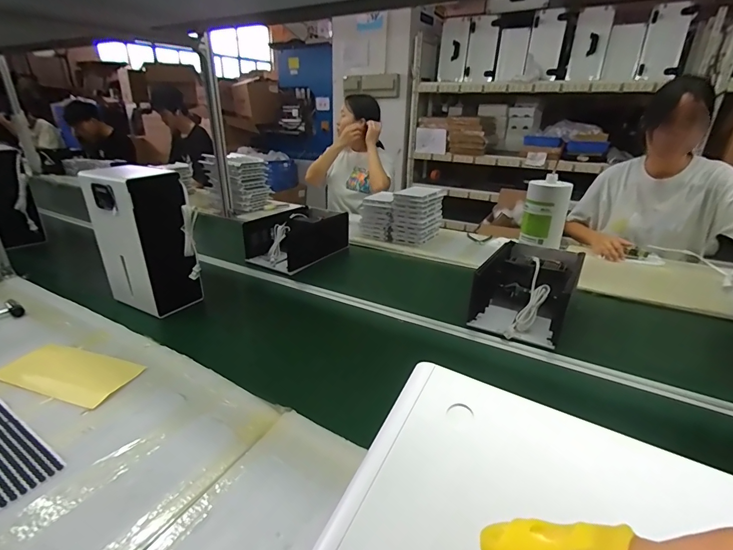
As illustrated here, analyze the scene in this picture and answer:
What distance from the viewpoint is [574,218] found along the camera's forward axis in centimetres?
165.2

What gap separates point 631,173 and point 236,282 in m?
1.43

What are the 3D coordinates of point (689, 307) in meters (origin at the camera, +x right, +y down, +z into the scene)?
(0.866, 0.090, 1.074)

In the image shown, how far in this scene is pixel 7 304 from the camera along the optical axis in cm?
99.4

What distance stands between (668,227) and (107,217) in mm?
1742

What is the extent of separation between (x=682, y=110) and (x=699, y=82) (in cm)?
8.7

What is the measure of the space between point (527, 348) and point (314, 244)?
0.75 meters

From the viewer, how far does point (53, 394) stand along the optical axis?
714mm

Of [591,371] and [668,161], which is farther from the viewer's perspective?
[668,161]

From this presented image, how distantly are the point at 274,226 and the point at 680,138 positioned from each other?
4.374 ft

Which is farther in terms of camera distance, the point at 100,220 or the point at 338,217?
the point at 338,217

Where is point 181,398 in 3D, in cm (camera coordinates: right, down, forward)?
(-34.4, 22.9, 71.1)

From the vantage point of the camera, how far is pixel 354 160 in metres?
2.06

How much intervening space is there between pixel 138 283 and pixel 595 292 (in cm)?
126.0

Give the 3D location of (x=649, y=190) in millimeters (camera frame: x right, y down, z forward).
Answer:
(972, -288, 1387)

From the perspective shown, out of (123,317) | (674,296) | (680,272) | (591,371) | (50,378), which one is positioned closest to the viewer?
(50,378)

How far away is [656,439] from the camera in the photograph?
1063 mm

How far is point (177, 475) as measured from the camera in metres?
0.56

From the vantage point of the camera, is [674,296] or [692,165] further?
[692,165]

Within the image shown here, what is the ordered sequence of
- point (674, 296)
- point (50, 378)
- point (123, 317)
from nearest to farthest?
point (50, 378)
point (123, 317)
point (674, 296)

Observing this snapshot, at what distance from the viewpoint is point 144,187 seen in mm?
898

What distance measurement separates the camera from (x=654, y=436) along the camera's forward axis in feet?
3.50

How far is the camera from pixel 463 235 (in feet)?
5.46
